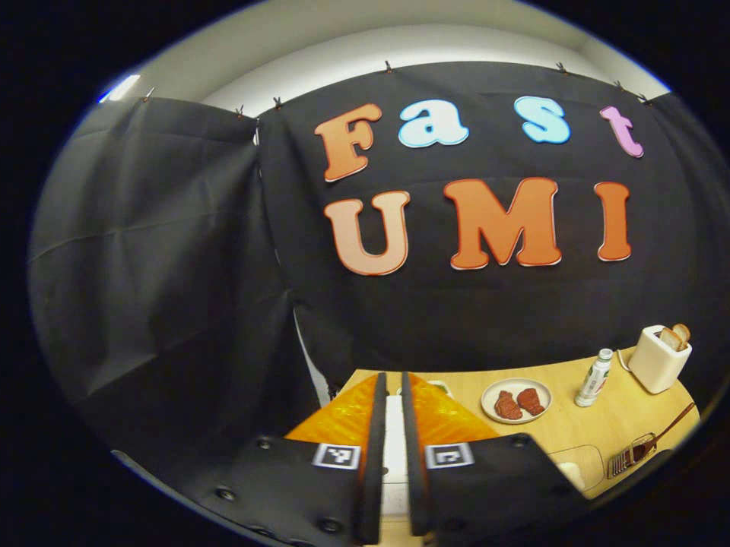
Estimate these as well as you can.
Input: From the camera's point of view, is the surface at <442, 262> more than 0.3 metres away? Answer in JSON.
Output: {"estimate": true}
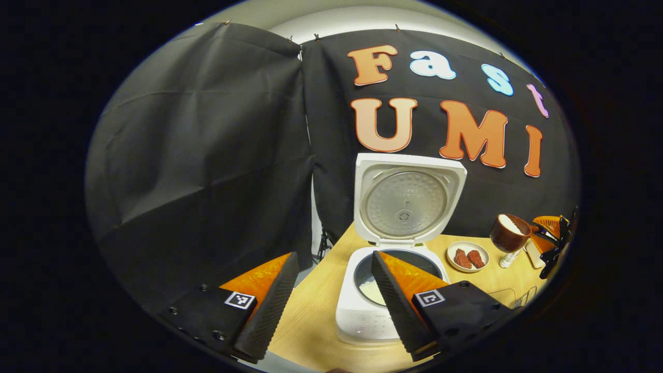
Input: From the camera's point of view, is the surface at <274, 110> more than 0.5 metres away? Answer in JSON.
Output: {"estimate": true}
